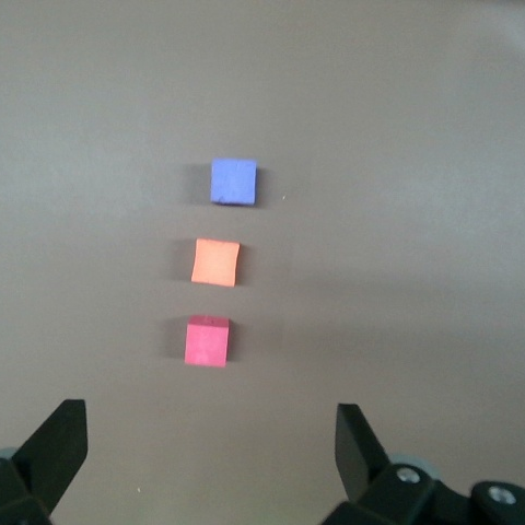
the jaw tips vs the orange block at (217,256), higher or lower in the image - lower
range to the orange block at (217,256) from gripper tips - 0.440m
